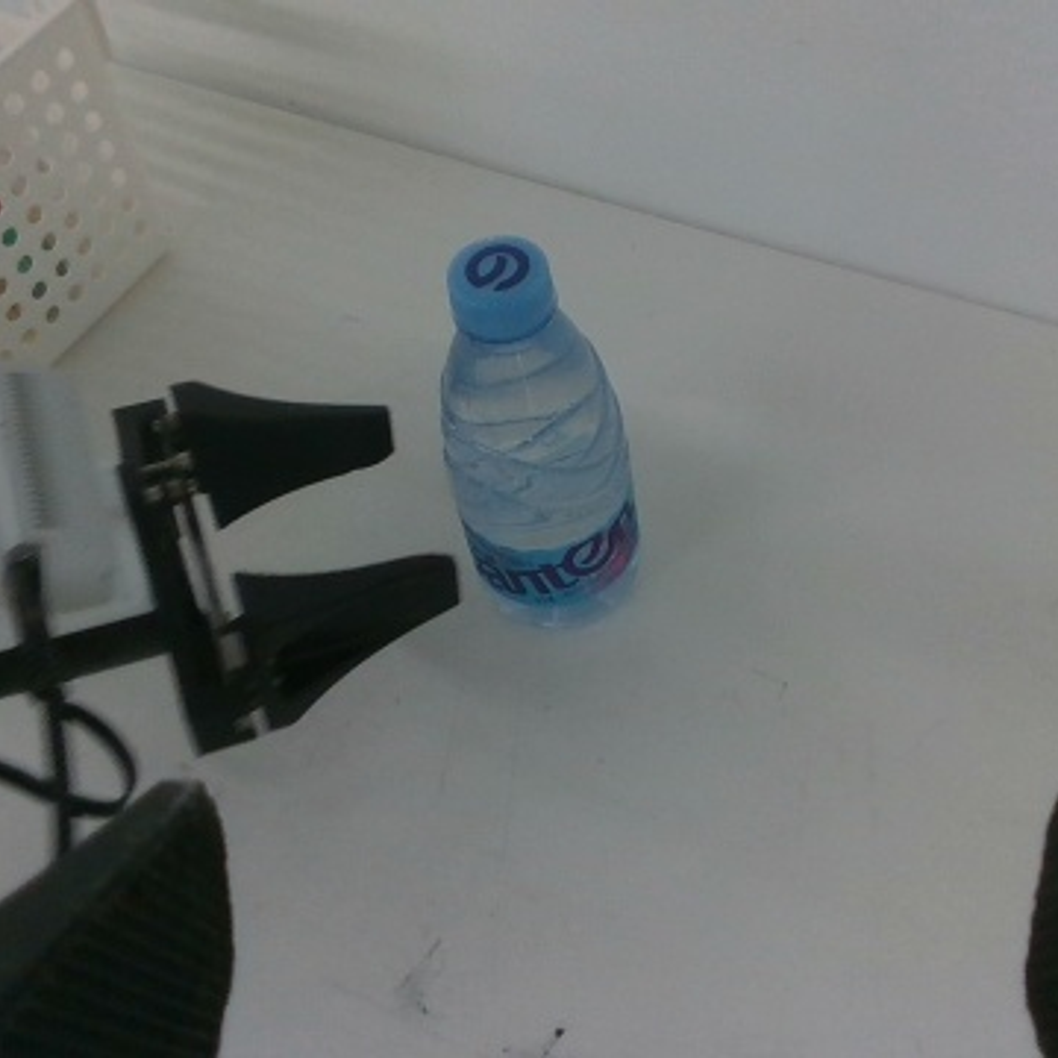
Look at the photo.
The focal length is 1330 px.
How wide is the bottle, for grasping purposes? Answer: approx. 6.1 cm
